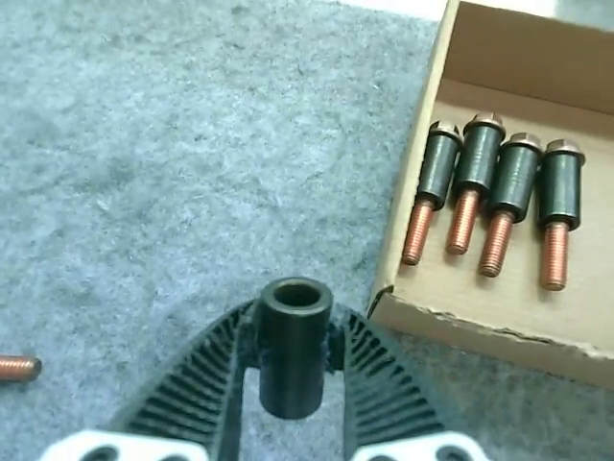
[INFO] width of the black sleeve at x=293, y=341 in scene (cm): 1.9
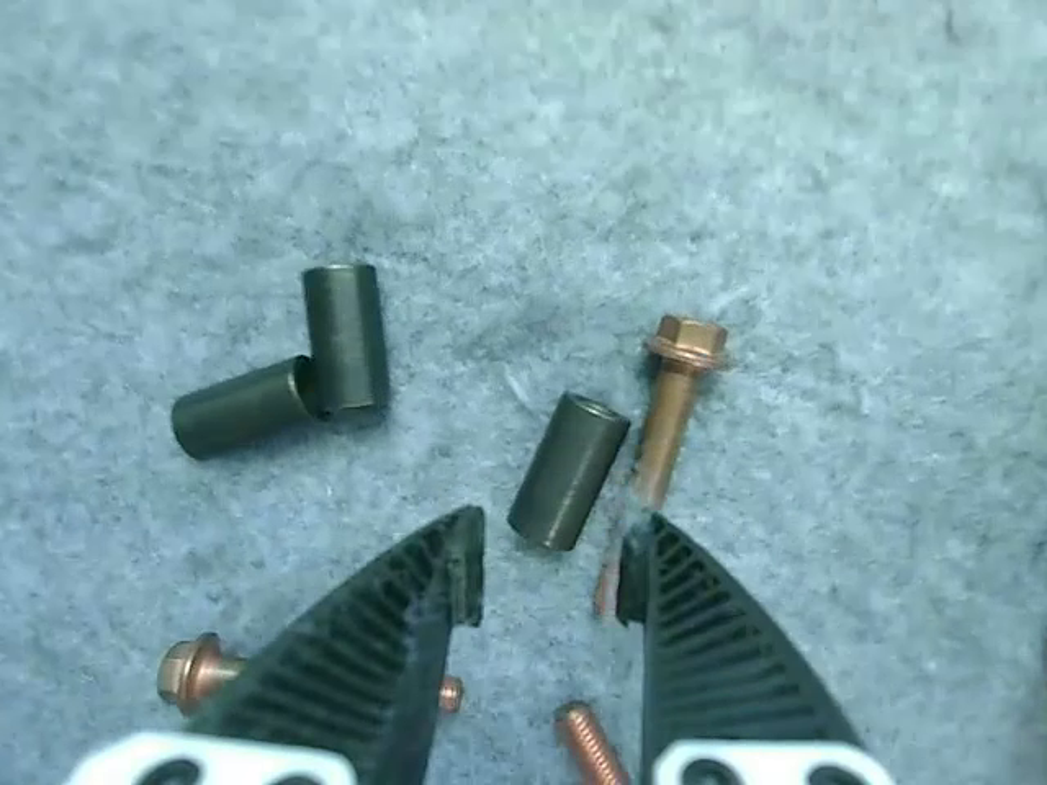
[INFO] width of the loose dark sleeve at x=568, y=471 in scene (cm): 1.7
